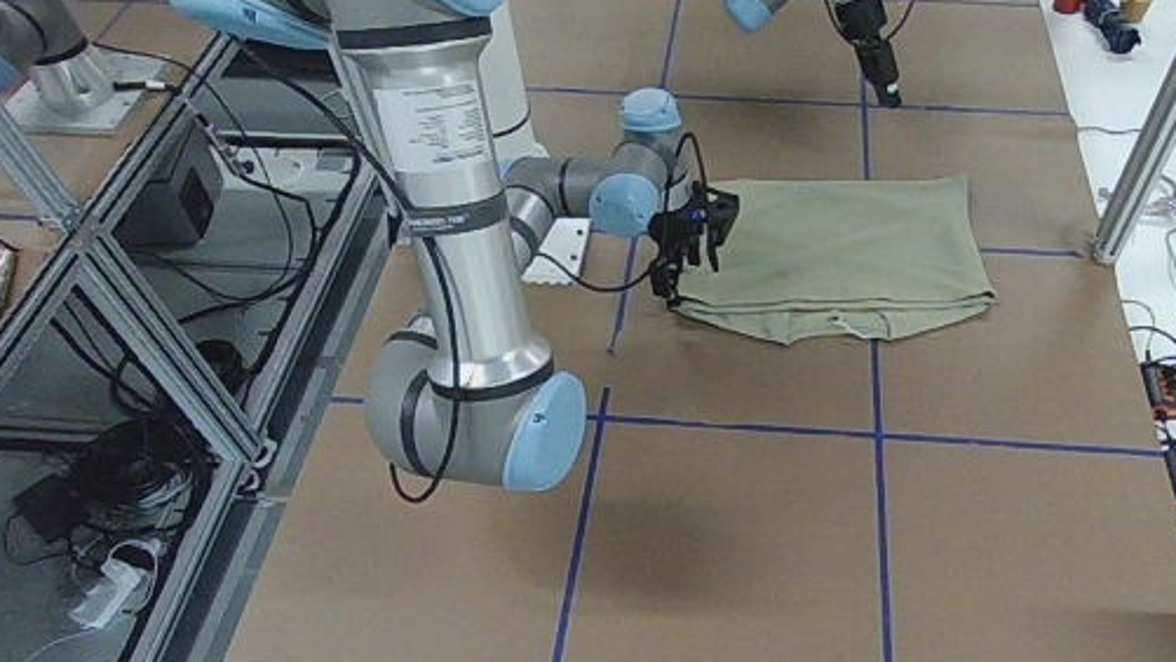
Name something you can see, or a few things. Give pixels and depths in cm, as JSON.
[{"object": "folded dark blue umbrella", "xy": [1102, 12], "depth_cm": 202.7}]
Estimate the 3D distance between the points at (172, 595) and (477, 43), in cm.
168.5
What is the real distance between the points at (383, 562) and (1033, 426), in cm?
91.2
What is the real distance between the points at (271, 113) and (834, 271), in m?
2.61
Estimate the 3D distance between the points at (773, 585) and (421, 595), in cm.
44.4
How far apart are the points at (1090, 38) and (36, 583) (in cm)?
266.7
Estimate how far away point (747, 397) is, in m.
1.27
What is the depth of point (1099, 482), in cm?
119.2
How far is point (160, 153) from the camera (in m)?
1.70
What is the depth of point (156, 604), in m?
1.86
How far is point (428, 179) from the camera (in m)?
0.69
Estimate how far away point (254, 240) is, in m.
2.50
